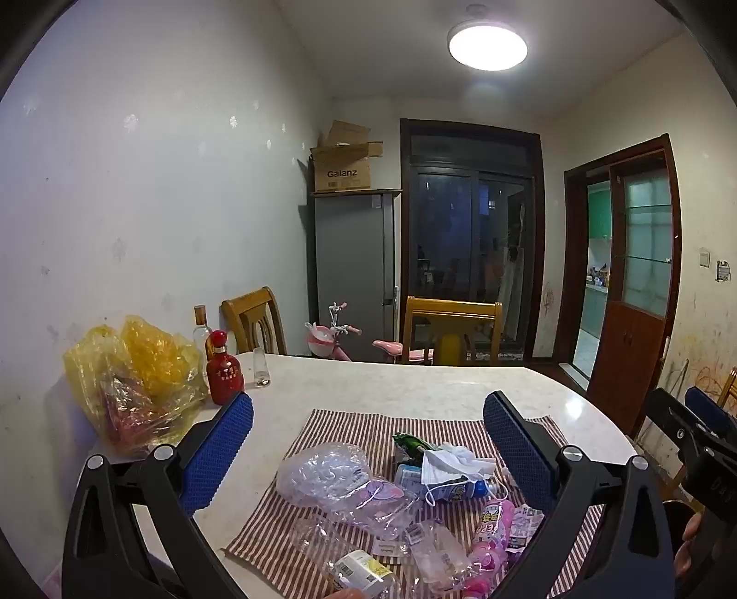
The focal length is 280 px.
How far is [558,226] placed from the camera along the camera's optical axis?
2.38m

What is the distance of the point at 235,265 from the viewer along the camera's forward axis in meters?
1.17

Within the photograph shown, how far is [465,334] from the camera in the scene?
1.11 meters

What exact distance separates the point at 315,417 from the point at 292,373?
0.26 m

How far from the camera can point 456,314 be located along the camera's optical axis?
1107 millimetres

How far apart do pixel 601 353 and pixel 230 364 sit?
2.61 m

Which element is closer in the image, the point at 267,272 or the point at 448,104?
the point at 267,272

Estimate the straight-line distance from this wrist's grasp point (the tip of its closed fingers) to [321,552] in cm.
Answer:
34.6

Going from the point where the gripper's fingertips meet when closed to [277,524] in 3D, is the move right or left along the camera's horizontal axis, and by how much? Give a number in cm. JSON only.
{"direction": "left", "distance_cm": 13.7}

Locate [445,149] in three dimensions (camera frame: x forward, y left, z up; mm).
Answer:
(2488, -799, 1657)

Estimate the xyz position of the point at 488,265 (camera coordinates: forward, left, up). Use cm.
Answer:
(283.0, -130.3, 49.5)

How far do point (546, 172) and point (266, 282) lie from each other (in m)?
2.85

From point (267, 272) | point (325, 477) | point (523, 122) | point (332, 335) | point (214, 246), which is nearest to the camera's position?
point (325, 477)

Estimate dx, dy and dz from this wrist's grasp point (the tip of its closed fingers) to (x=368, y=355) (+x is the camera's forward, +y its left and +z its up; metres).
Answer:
(1.960, -0.013, -0.292)

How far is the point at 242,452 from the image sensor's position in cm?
49.5

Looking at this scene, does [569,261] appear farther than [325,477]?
Yes

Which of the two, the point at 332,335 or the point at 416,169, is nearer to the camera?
the point at 332,335

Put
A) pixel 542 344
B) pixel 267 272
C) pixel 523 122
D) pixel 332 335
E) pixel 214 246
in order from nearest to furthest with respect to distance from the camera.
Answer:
pixel 214 246 < pixel 267 272 < pixel 332 335 < pixel 523 122 < pixel 542 344

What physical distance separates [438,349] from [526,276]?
2.19 meters

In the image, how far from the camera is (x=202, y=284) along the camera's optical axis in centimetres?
94.8

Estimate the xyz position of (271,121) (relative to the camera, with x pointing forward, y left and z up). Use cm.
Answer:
(128.6, 54.6, 108.0)

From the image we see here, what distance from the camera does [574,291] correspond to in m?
2.47

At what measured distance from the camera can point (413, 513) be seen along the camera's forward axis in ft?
1.11

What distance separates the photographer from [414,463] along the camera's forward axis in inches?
17.16

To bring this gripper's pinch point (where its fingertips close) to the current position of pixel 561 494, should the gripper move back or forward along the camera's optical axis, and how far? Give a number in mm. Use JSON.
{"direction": "back", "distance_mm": 79}

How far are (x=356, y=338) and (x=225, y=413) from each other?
6.561 ft

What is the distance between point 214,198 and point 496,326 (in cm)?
124.5
